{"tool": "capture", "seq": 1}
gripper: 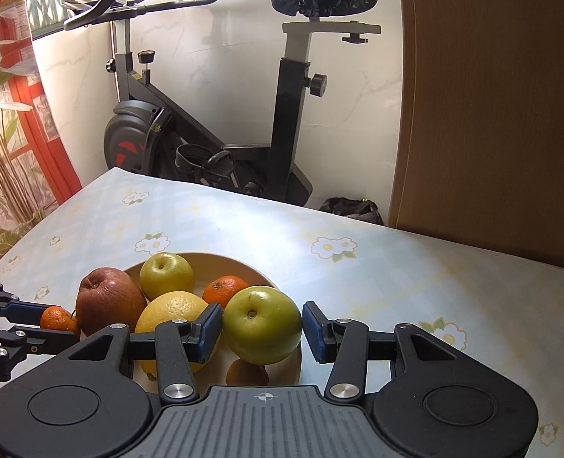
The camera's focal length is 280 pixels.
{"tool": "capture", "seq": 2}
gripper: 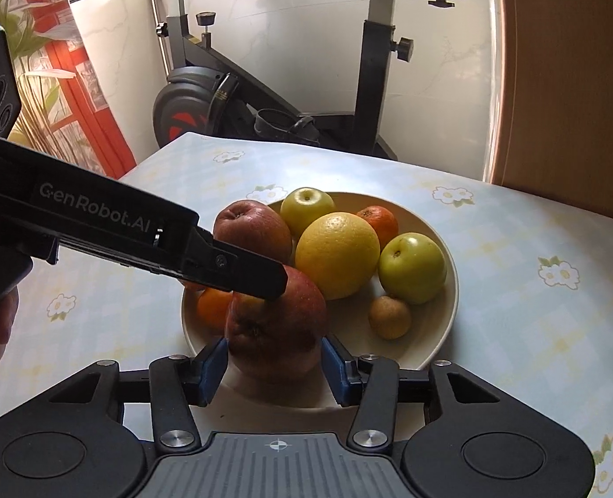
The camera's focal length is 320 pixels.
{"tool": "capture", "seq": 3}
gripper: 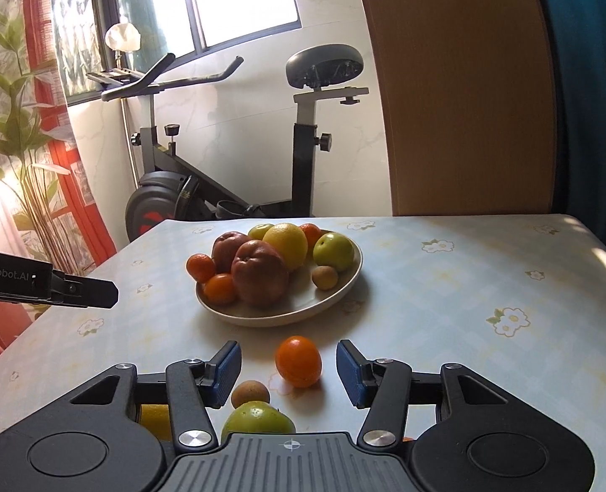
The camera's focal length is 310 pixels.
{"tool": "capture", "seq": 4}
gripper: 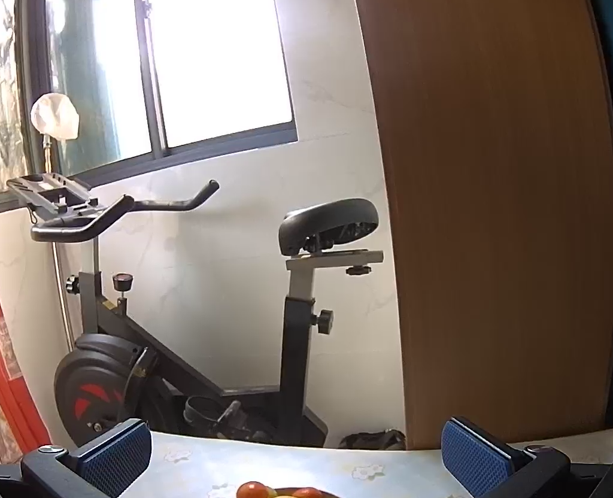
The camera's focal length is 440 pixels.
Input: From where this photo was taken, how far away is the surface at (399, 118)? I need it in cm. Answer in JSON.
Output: {"value_cm": 54.0}
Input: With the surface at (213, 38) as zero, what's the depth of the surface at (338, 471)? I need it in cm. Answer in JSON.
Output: {"value_cm": -78.1}
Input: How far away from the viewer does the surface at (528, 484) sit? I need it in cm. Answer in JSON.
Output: {"value_cm": 6.8}
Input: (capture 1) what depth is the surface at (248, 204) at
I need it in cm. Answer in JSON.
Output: {"value_cm": 35.4}
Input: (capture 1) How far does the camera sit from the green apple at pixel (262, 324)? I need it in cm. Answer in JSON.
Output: {"value_cm": 12.3}
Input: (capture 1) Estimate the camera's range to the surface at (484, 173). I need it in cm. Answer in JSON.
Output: {"value_cm": 23.6}
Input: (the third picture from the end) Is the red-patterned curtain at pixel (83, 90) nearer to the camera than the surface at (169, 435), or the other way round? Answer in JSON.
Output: {"value": "surface at (169, 435)"}
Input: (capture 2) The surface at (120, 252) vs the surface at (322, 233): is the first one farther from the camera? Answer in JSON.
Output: {"value": false}
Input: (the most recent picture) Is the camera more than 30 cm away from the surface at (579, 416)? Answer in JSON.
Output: {"value": true}
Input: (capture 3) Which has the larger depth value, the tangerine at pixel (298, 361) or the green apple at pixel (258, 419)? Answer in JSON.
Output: {"value": "tangerine"}
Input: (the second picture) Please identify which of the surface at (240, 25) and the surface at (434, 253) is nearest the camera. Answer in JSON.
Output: {"value": "surface at (434, 253)"}
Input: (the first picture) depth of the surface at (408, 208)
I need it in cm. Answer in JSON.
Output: {"value_cm": 30.6}
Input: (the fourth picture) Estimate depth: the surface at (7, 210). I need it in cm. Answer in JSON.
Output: {"value_cm": 126.9}
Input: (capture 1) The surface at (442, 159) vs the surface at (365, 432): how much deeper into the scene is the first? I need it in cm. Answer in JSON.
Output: {"value_cm": 20.9}
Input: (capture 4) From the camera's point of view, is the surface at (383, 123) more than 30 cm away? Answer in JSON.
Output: {"value": true}
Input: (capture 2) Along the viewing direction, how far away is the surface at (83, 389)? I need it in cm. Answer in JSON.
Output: {"value_cm": 6.6}
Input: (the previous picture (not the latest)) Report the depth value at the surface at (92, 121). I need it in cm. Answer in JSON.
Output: {"value_cm": 111.6}
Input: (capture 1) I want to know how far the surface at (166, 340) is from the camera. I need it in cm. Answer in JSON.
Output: {"value_cm": 7.9}
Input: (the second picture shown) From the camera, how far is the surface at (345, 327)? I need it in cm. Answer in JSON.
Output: {"value_cm": 21.9}
